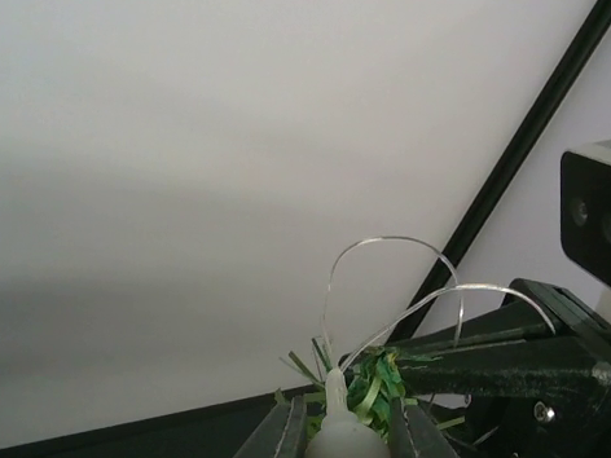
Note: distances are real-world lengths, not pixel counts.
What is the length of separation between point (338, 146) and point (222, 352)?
0.314 m

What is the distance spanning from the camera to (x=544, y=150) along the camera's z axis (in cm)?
83.2

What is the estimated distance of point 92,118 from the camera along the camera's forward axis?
419 millimetres

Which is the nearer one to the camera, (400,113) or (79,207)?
(79,207)

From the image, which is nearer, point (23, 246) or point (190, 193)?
point (23, 246)

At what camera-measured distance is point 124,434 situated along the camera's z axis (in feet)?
2.024

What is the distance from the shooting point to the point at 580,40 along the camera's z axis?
793 millimetres

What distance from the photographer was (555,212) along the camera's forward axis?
805mm

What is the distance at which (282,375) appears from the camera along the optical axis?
0.809 metres

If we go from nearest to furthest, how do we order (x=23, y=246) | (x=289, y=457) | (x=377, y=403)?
1. (x=289, y=457)
2. (x=377, y=403)
3. (x=23, y=246)

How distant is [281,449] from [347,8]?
0.495m

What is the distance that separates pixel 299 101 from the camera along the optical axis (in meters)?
0.528

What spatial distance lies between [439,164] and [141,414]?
537 mm

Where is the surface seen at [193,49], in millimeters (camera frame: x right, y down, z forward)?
(-92, -148, 434)

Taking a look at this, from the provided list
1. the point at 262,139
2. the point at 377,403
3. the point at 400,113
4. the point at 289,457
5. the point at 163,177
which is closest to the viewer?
the point at 289,457

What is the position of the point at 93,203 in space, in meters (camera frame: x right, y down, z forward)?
(-0.185, -0.022, 0.460)

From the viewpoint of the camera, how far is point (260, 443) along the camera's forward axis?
0.237 feet

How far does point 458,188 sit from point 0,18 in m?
0.654

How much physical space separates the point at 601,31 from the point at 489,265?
41.8 cm

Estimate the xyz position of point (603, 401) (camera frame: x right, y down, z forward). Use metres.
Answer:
(0.087, 0.050, 0.138)

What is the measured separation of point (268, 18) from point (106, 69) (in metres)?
0.145

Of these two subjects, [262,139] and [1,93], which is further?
[262,139]

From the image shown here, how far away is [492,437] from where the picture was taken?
17.0cm
